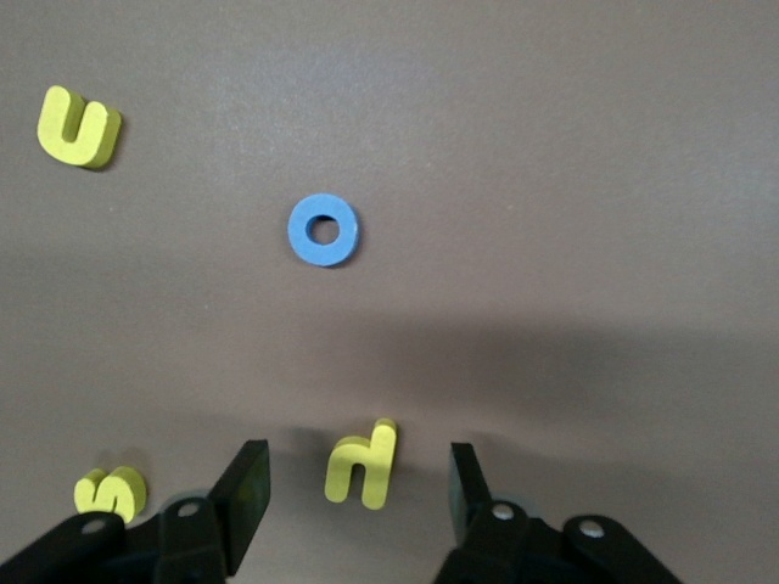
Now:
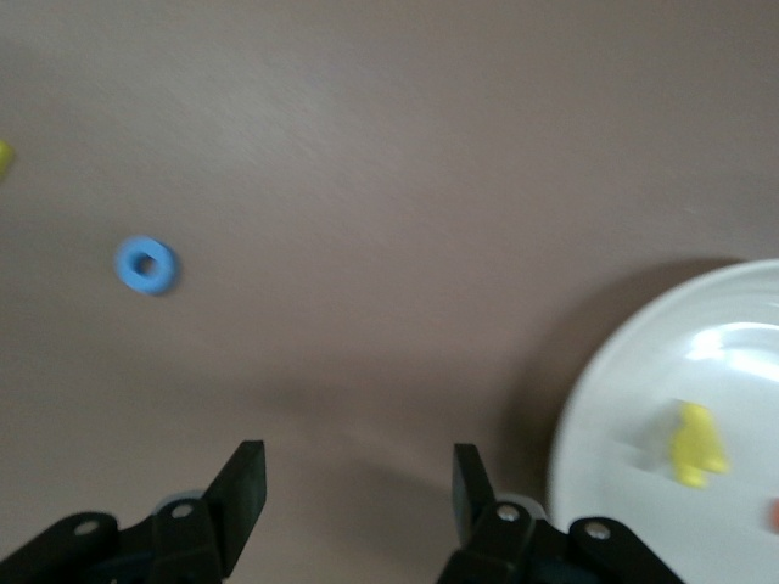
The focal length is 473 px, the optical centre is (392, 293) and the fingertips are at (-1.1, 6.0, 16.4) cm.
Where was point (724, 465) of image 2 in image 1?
out of view
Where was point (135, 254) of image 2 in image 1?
[309, 218]
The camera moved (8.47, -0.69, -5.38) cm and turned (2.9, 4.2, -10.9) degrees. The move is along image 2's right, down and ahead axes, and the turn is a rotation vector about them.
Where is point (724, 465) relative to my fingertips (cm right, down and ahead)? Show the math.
Same point in image 1: out of view, so can't triangulate
Depth ~ 22.2 cm
Right of the camera ~ 15.8 cm
Down from the camera ~ 8.2 cm
From the fingertips = (right, down, depth) - fingertips = (15.8, 8.2, 22.2) - (-1.1, 6.0, 16.4) = (16.9, 2.2, 5.8) cm
Would the fingertips close on that exact spot? no
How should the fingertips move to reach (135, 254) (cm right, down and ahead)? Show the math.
Same point in image 1: (309, 218)
Lens distortion: small
With the camera's turn undone = (309, 218) rotated by (-2.9, -4.2, 10.9) degrees = (287, 224)
Shift in x = 287 - 135 = 152 px
Pixels from centre = 287 - 392 = -105 px
Depth = (focal length * move right - pixels from centre * move ahead) / shift = (473 * 8.47 - (-105) * (-5.38)) / 152 = (4006.31 - 564.9) / 152 = 3441.41 / 152 = 22.6 cm
Right of the camera = (x - centre x) * depth / focal length = (135 - 392) * 22.6 / 473 = -12.3 cm
Down from the camera = (y - centre y) * depth / focal length = (254 - 293) * 22.6 / 473 = -1.9 cm
From the fingertips = (right, down, depth) - fingertips = (-12.3, -1.9, 22.6) - (-1.1, 6.0, 16.4) = (-11.2, -7.9, 6.2) cm
Would the fingertips close on that exact spot? no
